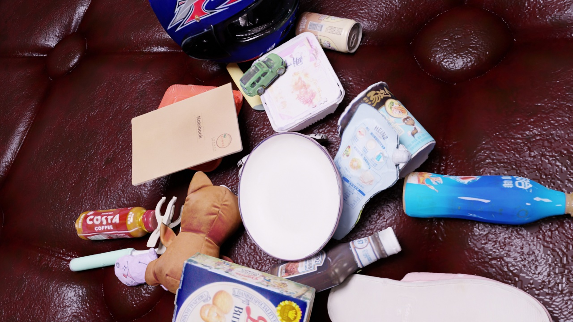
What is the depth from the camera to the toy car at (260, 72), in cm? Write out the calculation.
Edge pixels: (243, 92), (281, 57)
Real size across the view ≈ 9.1 cm
Size in pixels = √((281 - 243)² + (92 - 57)²) = 52 px
Focal length ≈ 410 px
Depth = focal length × real size / size in pixels = 410 × 9.1 / 52 = 71.8 cm
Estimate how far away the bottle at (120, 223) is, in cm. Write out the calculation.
Edge pixels: (75, 227), (156, 219)
Real size across the view ≈ 15.6 cm
Size in pixels = √((156 - 75)² + (227 - 219)²) = 81 px
Depth = focal length × real size / size in pixels = 410 × 15.6 / 81 = 79.0 cm
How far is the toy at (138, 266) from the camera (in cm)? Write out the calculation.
Edge pixels: (118, 258), (157, 258)
Real size across the view ≈ 6.8 cm
Size in pixels = 157 - 118 = 39 px
Depth = focal length × real size / size in pixels = 410 × 6.8 / 39 = 71.5 cm
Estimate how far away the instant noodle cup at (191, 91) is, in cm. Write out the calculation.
Edge pixels: (200, 85), (200, 171)
Real size across the view ≈ 16.7 cm
Size in pixels = 171 - 85 = 86 px
Depth = focal length × real size / size in pixels = 410 × 16.7 / 86 = 79.6 cm
